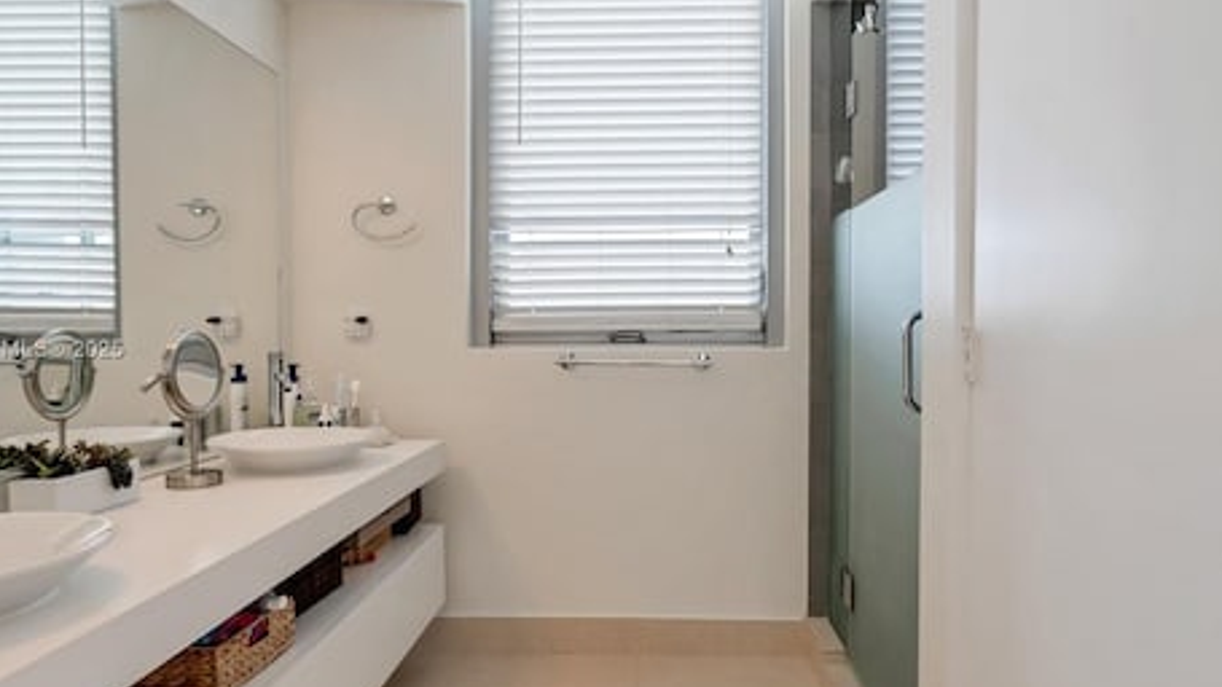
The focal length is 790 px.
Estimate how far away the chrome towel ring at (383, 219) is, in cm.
271.3
